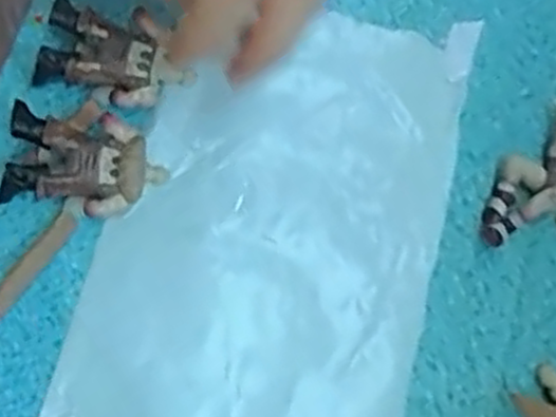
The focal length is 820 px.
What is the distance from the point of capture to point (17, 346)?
0.945ft

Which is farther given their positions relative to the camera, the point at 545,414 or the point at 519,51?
the point at 519,51

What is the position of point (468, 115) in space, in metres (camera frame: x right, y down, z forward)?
(0.073, -0.037, 0.336)

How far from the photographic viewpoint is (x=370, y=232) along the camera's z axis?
32.1 centimetres

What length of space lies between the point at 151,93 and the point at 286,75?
2.24 inches

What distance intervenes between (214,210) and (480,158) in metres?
0.104

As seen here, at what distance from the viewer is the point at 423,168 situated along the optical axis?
0.330m

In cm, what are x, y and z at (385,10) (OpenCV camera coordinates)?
(4.3, -8.1, 34.1)

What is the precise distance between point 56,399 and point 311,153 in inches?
5.19

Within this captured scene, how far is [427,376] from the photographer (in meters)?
0.309

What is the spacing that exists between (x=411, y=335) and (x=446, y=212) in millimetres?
48

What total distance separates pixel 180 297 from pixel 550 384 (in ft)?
0.428

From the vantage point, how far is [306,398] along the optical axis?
11.82 inches

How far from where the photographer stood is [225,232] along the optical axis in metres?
0.313

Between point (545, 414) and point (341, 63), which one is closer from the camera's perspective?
point (545, 414)

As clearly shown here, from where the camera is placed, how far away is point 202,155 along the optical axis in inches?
12.40

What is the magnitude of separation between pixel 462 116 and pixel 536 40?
0.154ft

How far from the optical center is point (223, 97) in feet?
1.056

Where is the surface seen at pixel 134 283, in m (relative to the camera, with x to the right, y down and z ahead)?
(-0.053, 0.027, 0.301)

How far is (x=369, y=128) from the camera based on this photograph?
331 mm
